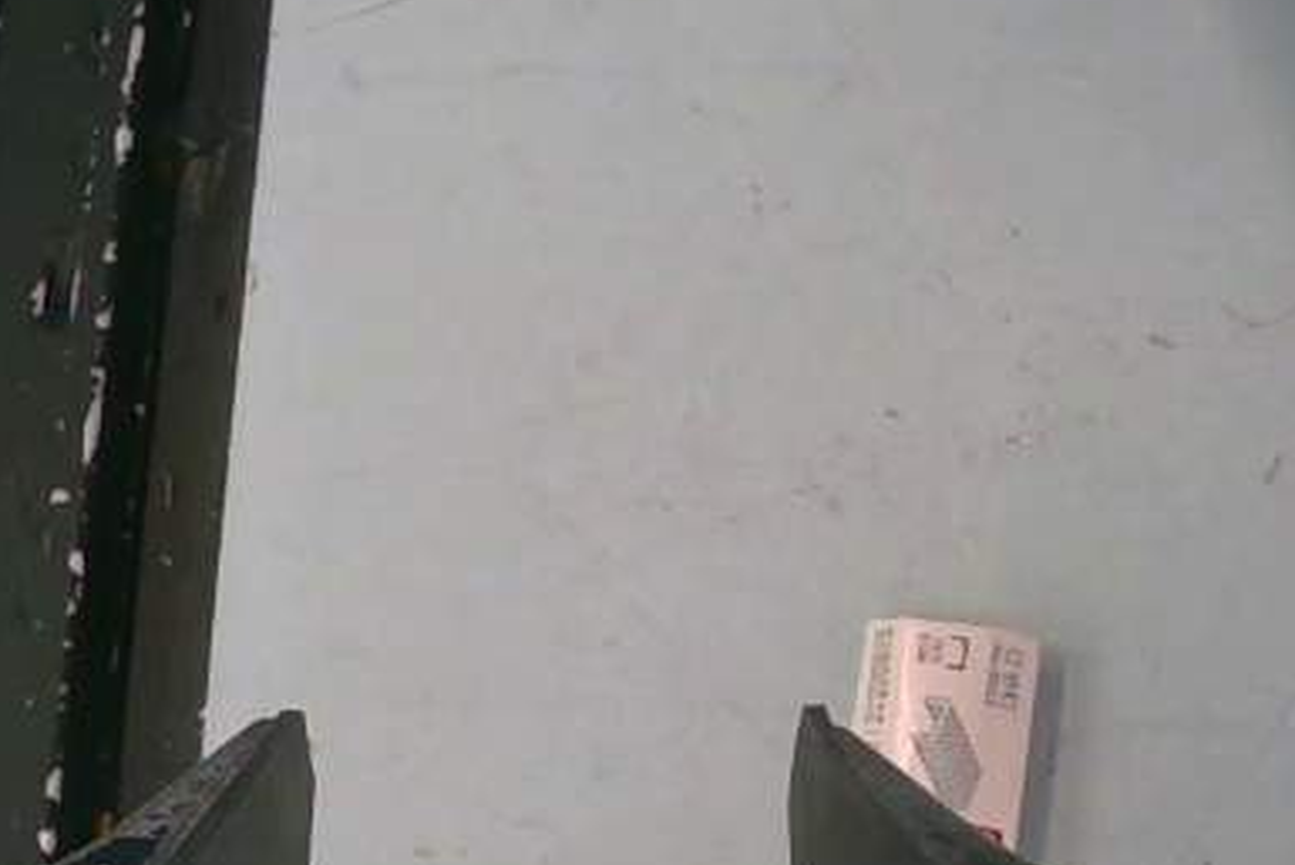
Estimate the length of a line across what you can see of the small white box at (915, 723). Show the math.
True size ≈ 3.7 cm
Endpoints: (854, 714), (1030, 742)
Apparent size = sqrt((1030 - 854)^2 + (742 - 714)^2) = 178 px
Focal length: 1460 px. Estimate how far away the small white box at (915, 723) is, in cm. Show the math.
Distance from the camera = focal length * true size / apparent size = 1460 * 3.7 / 178 = 30.3 cm
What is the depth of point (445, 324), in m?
0.35
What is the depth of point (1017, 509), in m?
0.33
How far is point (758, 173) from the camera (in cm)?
35.1
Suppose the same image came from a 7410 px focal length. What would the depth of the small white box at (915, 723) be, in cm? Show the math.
Distance from the camera = focal length * true size / apparent size = 7410 * 3.7 / 178 = 154.0 cm
